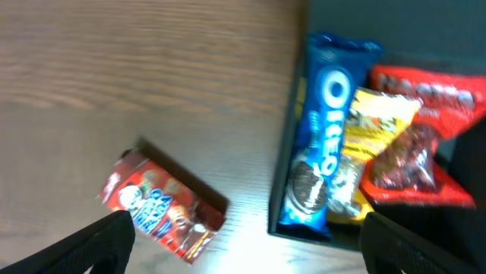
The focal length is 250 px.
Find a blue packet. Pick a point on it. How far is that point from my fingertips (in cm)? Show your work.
Where the fingertips would meet: at (242, 225), depth ≈ 9.5 cm
Blue packet: at (342, 57), depth ≈ 20.1 cm
Forward = object depth - fingertip depth = 20.1 - 9.5 = 10.6 cm
Right of the fingertips ≈ 8.0 cm
Down from the fingertips ≈ -9.9 cm
Distance = √(forward² + right² + down²) = √(10.6² + 8.0² + (-9.9)²) = 16.6 cm
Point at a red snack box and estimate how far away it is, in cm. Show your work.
Location: (176, 218)
Edge pixels: (112, 171), (209, 240)
Apparent size = √((209 - 112)² + (240 - 171)²) = 119 px
Actual size ≈ 13.6 cm
Depth = focal length × actual size / apparent size = 250 × 13.6 / 119 = 28.6 cm
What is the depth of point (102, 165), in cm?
32.9
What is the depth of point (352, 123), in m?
0.24
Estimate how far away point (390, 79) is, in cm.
25.2
